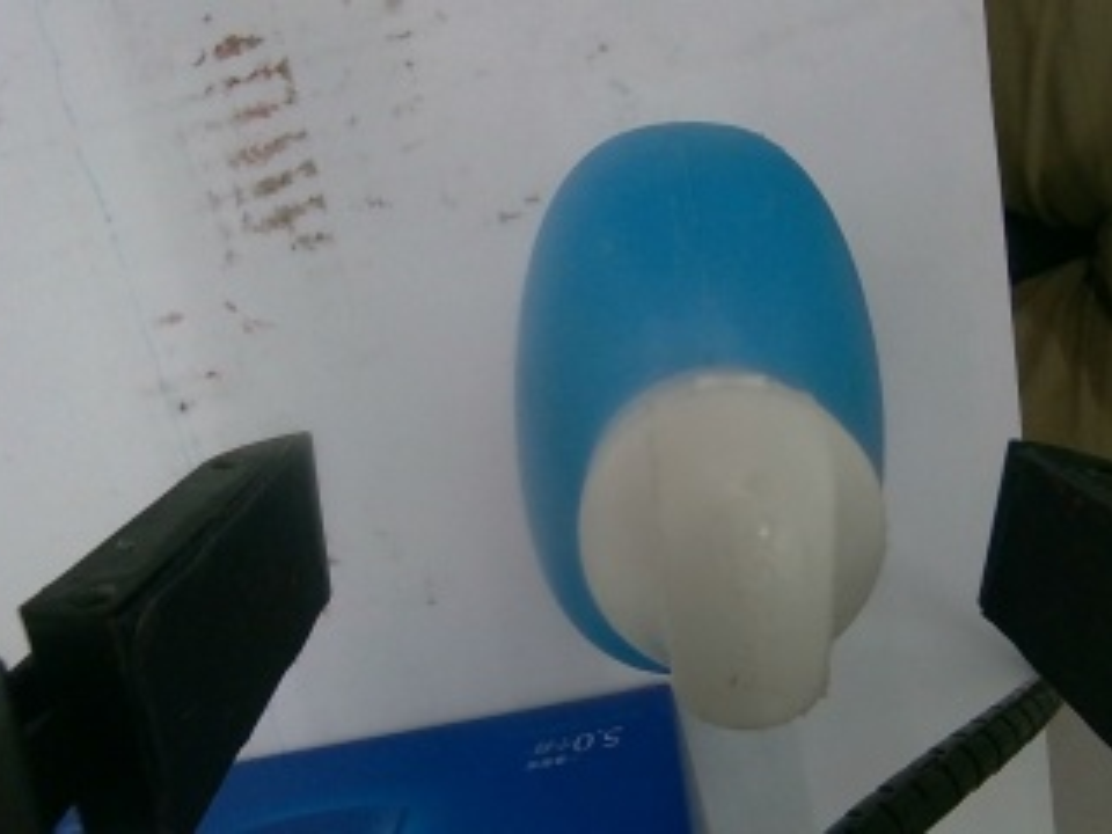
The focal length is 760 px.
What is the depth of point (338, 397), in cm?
26.9
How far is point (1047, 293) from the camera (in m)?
0.398
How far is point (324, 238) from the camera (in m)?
0.258
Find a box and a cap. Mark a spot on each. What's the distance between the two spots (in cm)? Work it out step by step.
Box: pixel (484, 773), depth ≈ 26.5 cm
Cap: pixel (738, 536), depth ≈ 6.8 cm
Difference in the image plane ≈ 12.3 cm
Depth difference = 26.5 − 6.8 = 19.7 cm
Total distance = √(difference in the image plane² + depth difference²) = √(12.3² + 19.7²) = 23.2 cm
